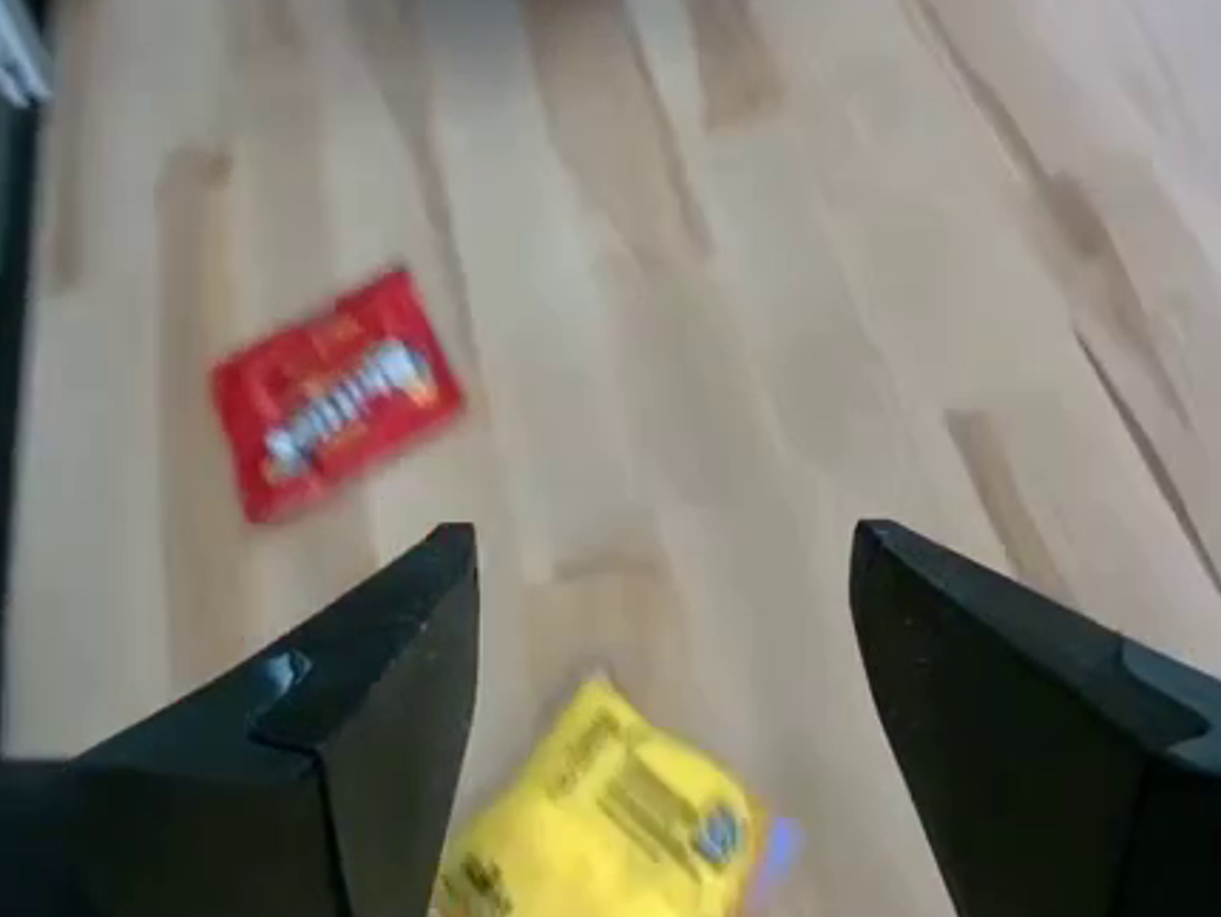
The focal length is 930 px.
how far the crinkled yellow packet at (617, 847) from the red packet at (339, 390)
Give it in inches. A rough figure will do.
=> 7 inches
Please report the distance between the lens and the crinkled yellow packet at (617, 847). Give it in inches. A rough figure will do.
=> 8 inches
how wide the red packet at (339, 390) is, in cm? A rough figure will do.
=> 8 centimetres
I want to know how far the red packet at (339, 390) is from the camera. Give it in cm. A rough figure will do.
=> 31 centimetres
